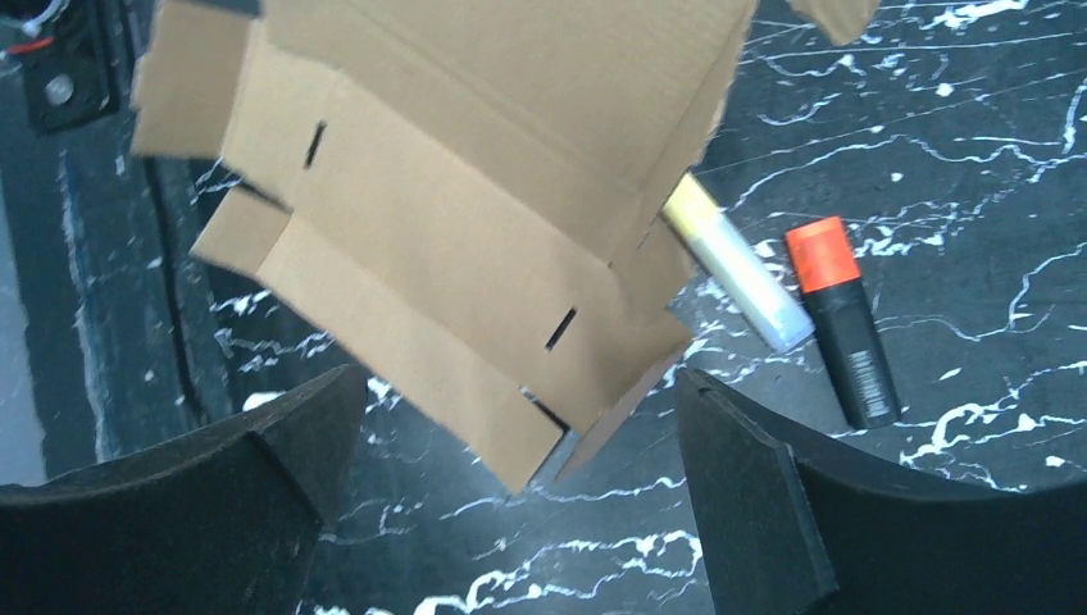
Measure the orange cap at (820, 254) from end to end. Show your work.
Real span ≈ 3.2 cm
Edge pixels: (811, 224), (831, 285)
Apparent span = √((831 − 811)² + (285 − 224)²) = 64 px
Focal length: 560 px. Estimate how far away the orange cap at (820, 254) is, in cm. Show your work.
Depth = focal length × real span / apparent span = 560 × 3.2 / 64 = 28.0 cm
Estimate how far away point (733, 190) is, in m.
0.30
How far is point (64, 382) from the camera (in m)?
0.39
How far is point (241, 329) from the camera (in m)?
0.36
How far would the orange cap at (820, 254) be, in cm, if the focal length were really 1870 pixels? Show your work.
Depth = focal length × real span / apparent span = 1870 × 3.2 / 64 = 93.5 cm
